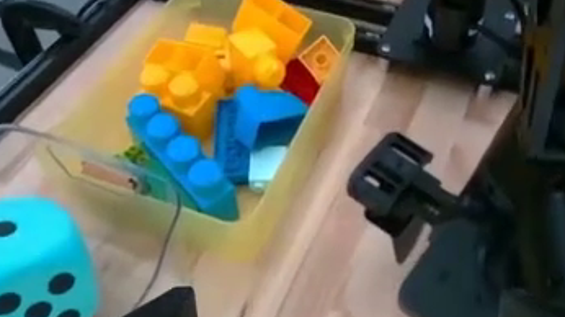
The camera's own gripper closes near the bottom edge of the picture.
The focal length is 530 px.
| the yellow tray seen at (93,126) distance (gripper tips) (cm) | 41 |
